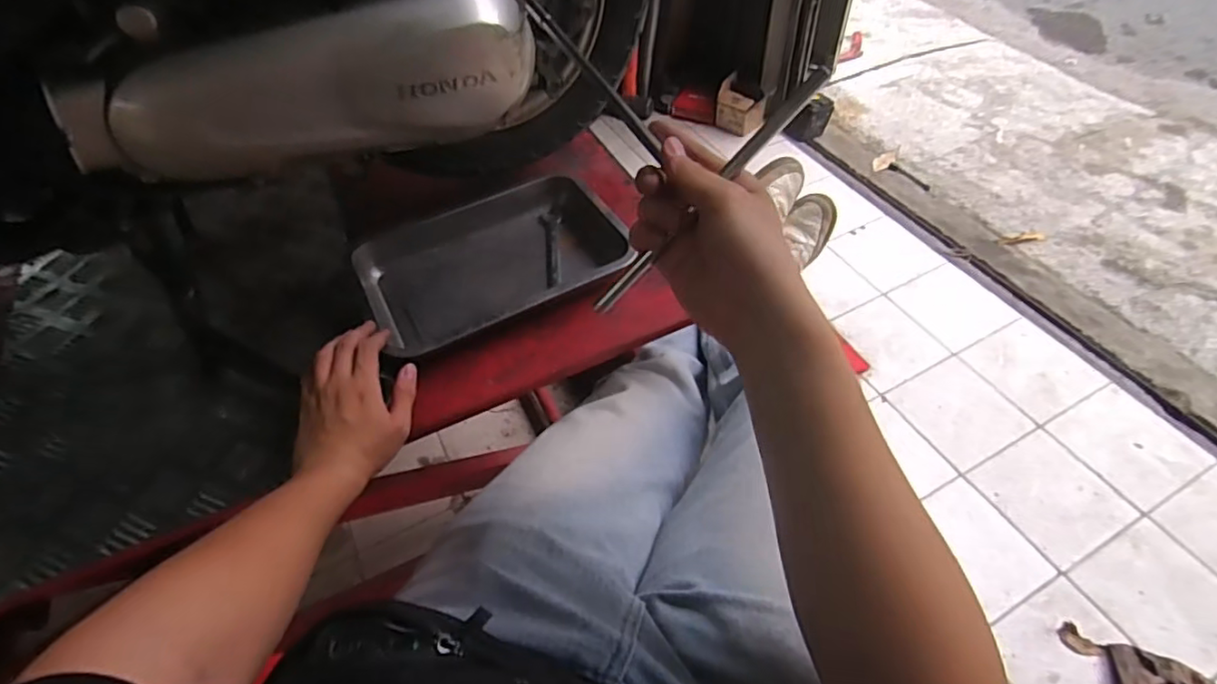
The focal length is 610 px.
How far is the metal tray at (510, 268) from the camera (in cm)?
73.3
